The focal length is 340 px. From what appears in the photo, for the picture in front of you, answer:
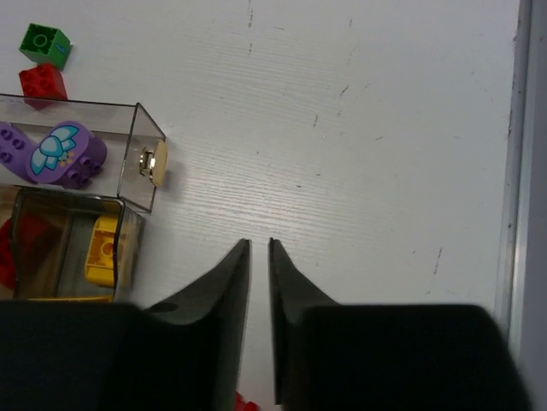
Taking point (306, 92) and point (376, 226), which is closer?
point (376, 226)

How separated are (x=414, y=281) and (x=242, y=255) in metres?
0.227

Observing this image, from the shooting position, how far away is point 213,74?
1.123ft

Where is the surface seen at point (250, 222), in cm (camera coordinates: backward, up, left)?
(-31.2, -1.1, 2.1)

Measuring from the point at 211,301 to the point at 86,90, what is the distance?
34.7 centimetres

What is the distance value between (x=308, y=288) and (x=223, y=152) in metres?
0.254

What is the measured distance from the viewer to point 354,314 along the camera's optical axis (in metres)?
0.033

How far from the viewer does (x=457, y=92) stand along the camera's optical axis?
0.334m

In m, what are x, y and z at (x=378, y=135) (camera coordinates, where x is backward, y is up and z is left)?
(-0.326, 0.073, -0.102)

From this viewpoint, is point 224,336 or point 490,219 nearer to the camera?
point 224,336

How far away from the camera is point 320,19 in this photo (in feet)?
1.159

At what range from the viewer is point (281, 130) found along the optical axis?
1.080ft

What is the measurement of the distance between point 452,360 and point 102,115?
32.4cm

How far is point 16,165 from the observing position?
12.02 inches

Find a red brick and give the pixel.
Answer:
(43, 83)

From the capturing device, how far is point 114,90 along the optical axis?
1.118 feet

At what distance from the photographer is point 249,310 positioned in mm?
296

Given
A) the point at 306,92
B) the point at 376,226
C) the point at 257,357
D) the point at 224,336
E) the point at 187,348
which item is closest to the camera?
the point at 187,348

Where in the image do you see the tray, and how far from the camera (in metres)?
[137,128], 0.265 metres
